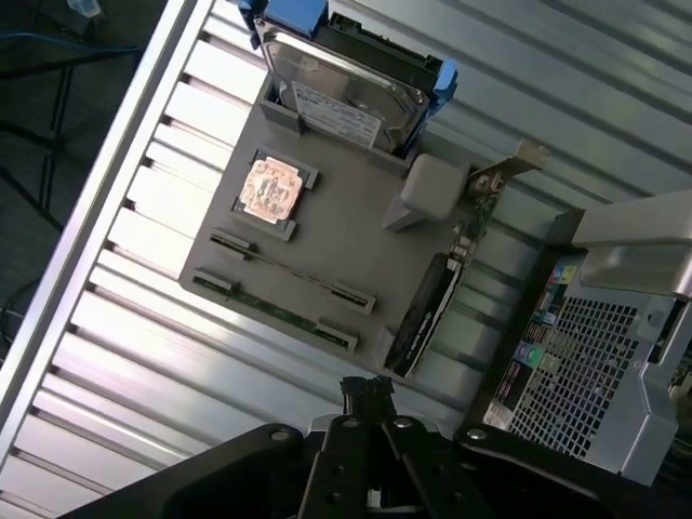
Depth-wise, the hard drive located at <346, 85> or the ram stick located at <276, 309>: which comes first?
The nearer one is the hard drive.
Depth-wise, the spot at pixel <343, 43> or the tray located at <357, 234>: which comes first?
The nearer one is the spot at pixel <343, 43>.
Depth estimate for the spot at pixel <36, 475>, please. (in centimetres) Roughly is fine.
I'd say 37 centimetres.
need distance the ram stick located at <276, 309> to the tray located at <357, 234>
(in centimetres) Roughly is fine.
Just about 9 centimetres.
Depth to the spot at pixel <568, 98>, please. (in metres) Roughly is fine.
About 0.37 metres from the camera.
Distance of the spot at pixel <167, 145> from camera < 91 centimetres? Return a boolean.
true
